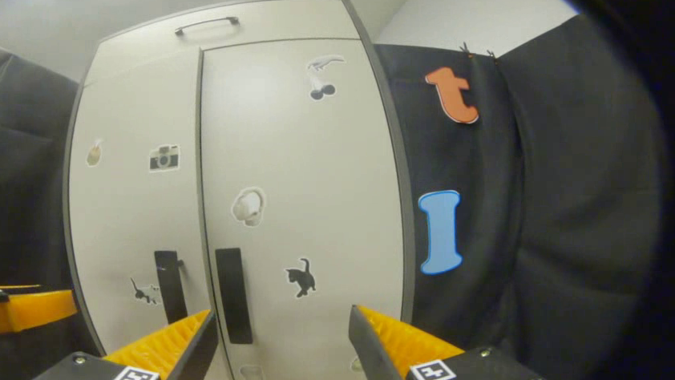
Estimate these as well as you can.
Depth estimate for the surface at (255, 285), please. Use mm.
About 291mm.

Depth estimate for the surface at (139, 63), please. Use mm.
About 286mm.

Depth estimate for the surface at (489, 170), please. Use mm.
About 815mm.

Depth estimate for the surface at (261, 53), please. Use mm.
About 329mm.

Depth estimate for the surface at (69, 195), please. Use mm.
About 224mm.

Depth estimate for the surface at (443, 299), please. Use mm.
About 797mm.

